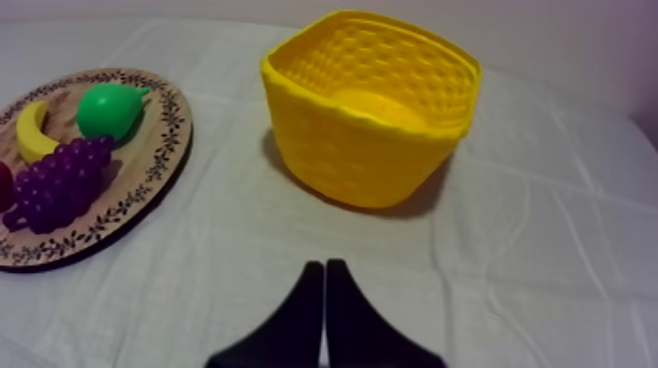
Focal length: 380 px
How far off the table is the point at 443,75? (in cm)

about 6.8 cm

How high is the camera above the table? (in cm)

about 26.1 cm

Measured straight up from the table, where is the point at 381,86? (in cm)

about 2.0 cm

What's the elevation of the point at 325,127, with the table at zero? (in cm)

about 8.8 cm

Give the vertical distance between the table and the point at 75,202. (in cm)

about 2.4 cm

